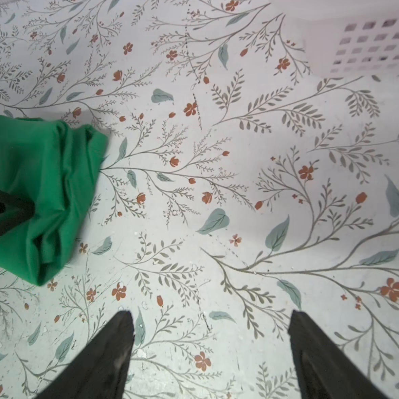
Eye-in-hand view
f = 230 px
what depth is the point at (88, 17) at
[mm]
By my estimate, the point at (88, 17) is 359 mm from the camera.

Now find how far the point at (112, 242) is from the point at (42, 63). [mm]
Measured in 3D, the distance from the point at (42, 63) to the point at (112, 242) is 315 mm.

which one is more distant the point at (42, 63) or the point at (144, 103)
Measured from the camera, the farther of the point at (42, 63) and the point at (144, 103) is the point at (42, 63).

In this picture, how far from the camera is the point at (184, 68)? [mm]
Seen from the camera, the point at (184, 68) lies at a depth of 275 mm.

